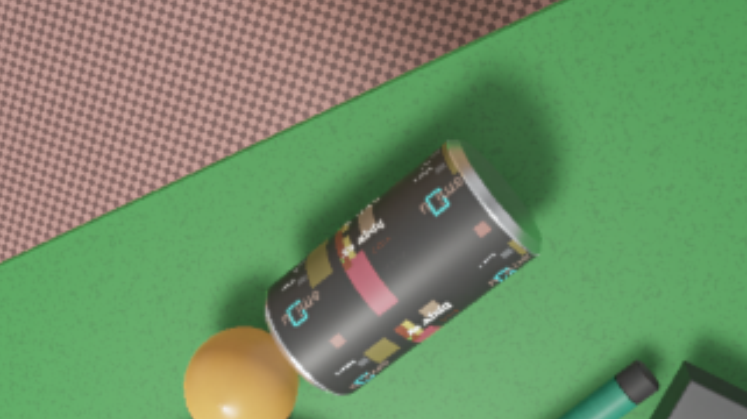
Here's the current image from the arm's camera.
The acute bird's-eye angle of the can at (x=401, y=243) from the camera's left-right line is 40°.
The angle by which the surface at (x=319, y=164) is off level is 0°.
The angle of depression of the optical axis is 74°.
